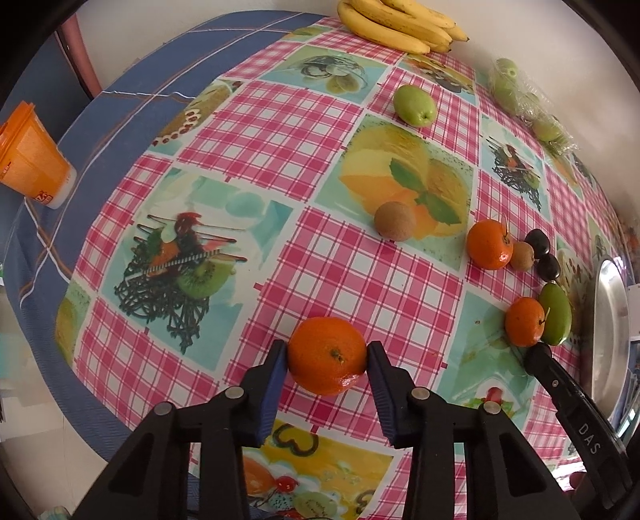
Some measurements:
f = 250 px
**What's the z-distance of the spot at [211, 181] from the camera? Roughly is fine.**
about 157 mm

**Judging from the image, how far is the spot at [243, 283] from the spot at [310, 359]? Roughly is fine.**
about 67 mm

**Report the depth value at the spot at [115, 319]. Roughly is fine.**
about 127 mm

